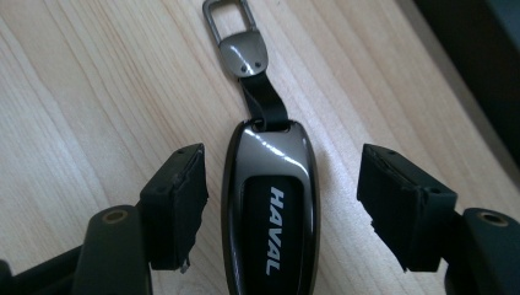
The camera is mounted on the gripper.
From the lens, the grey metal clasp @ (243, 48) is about 4.7 inches away.
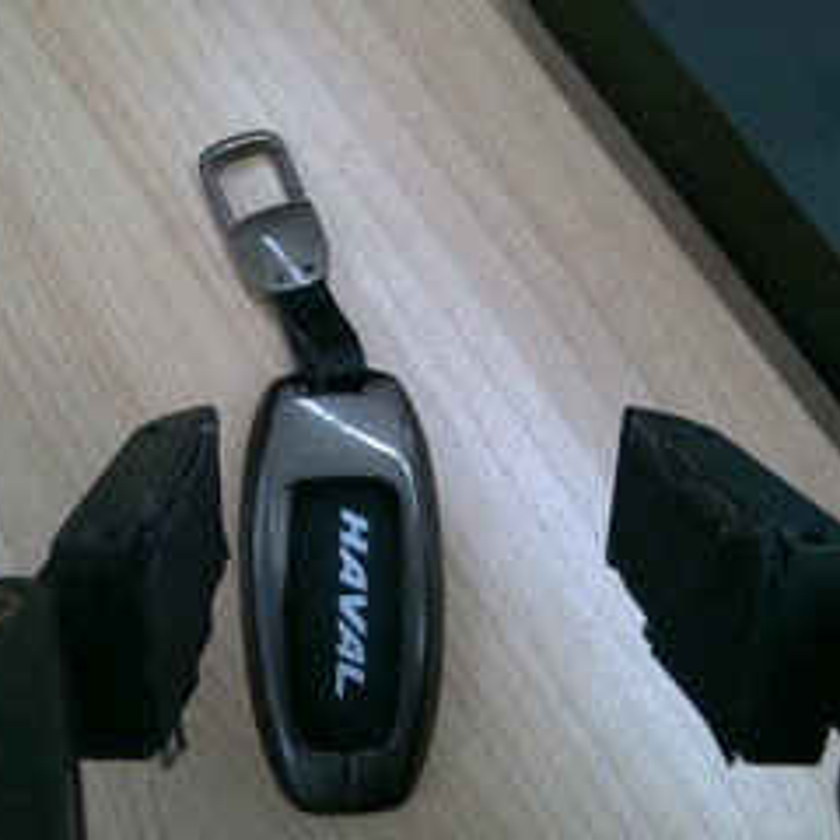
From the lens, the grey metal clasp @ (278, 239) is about 6.8 inches away.
